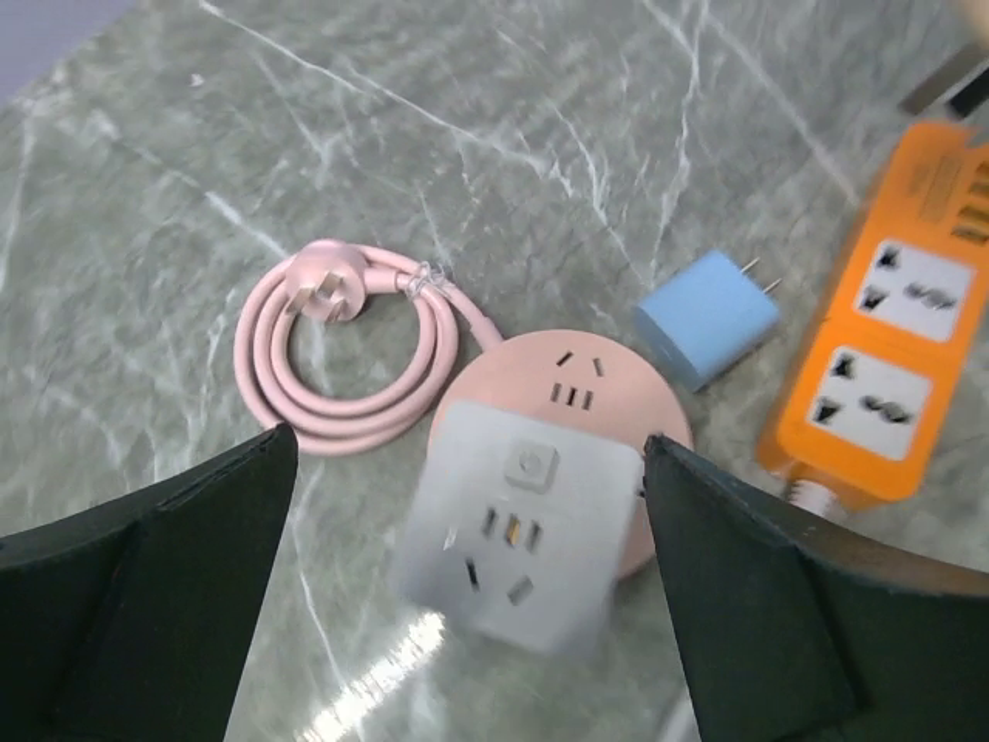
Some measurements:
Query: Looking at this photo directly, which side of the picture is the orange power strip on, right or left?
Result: right
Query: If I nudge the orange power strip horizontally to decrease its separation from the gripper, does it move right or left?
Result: left
